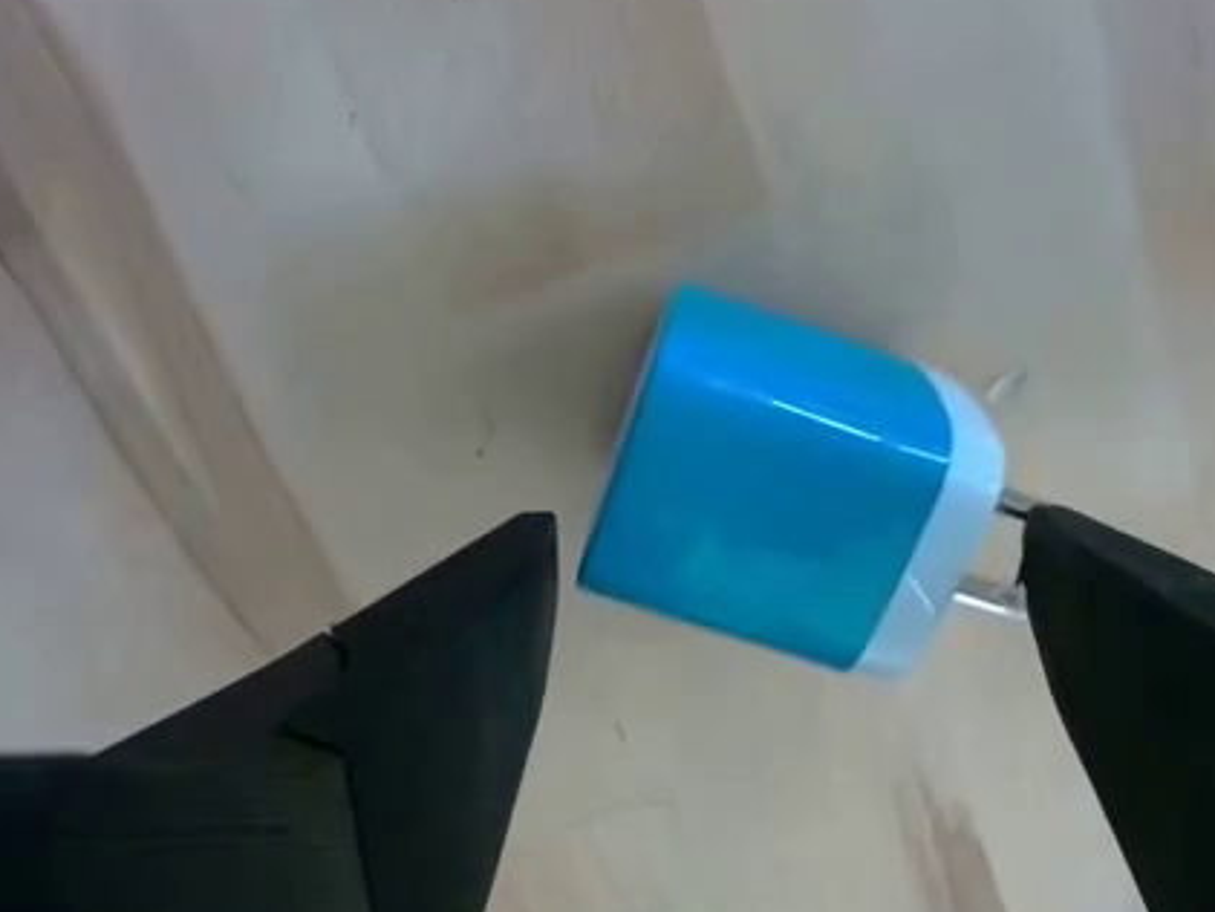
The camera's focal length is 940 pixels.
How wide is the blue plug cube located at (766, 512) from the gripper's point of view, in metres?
The breadth of the blue plug cube located at (766, 512) is about 0.042 metres.
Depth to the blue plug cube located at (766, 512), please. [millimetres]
The depth of the blue plug cube located at (766, 512) is 101 millimetres.
